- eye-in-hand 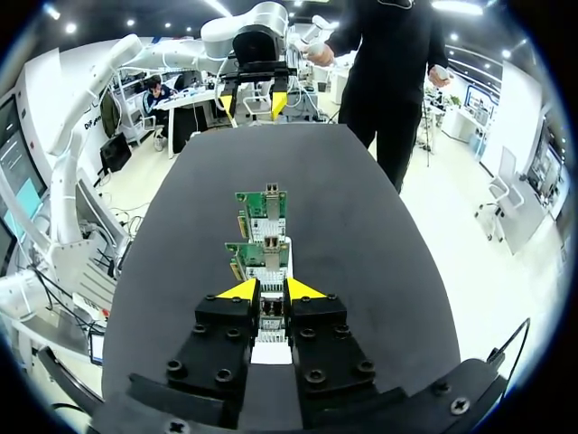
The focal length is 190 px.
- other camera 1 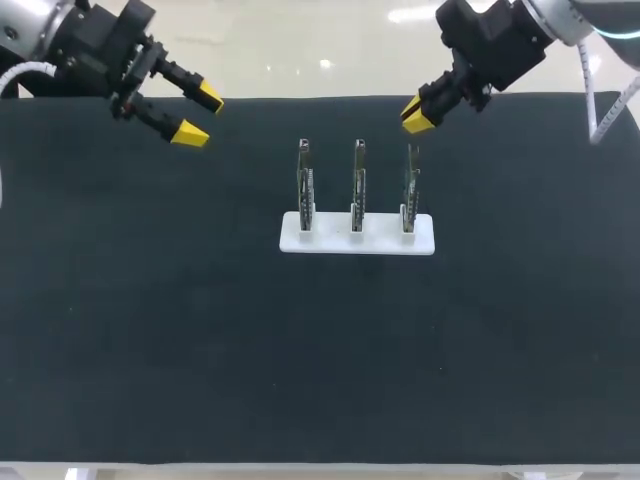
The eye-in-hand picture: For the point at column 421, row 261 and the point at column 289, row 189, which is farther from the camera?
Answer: the point at column 289, row 189
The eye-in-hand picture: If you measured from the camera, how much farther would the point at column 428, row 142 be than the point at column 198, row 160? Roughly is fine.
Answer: approx. 1.62m
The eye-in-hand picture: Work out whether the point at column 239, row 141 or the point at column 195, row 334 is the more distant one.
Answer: the point at column 239, row 141
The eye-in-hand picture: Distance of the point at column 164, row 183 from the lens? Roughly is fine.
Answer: approx. 0.52m
